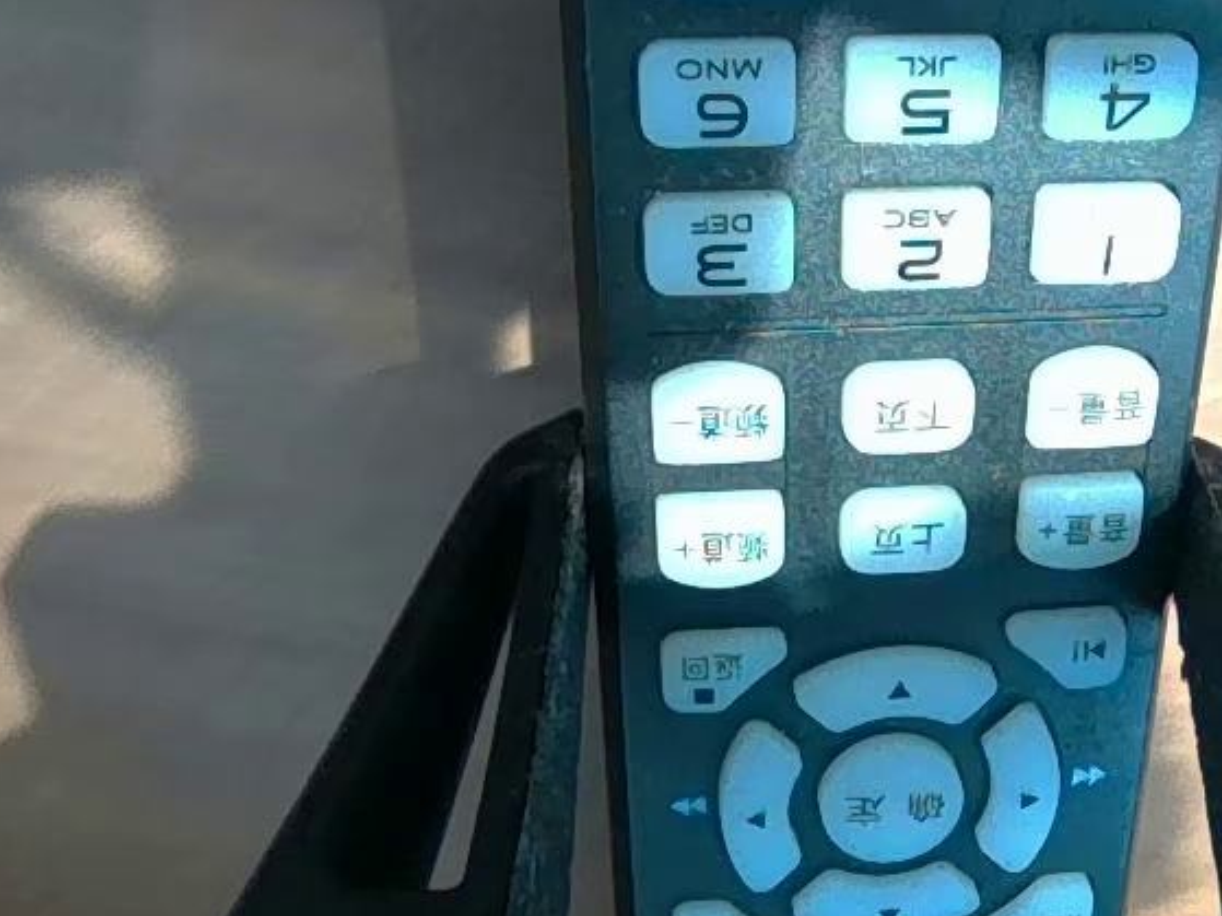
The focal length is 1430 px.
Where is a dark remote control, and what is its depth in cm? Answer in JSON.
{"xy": [901, 368], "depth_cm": 11.6}
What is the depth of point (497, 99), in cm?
13.4
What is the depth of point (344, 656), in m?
0.155
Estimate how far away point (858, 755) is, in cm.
12.8
